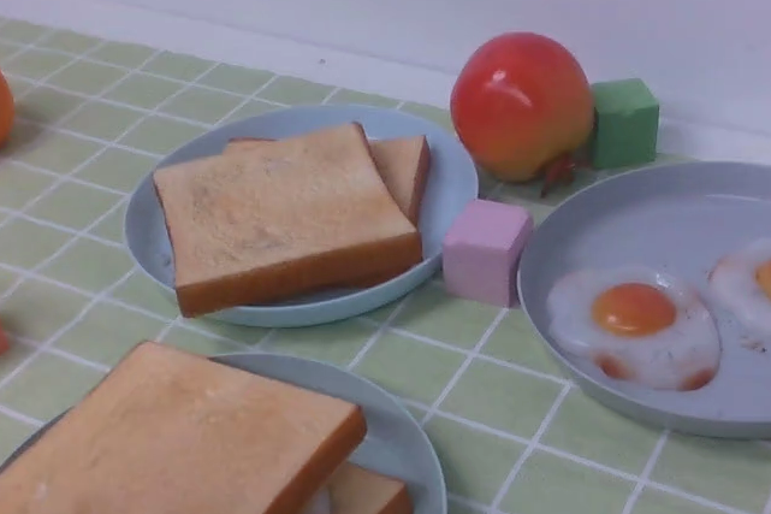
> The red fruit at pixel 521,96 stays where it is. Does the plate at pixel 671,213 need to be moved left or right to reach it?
left
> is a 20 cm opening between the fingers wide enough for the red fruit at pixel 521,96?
yes
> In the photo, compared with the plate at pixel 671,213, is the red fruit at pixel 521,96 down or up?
up
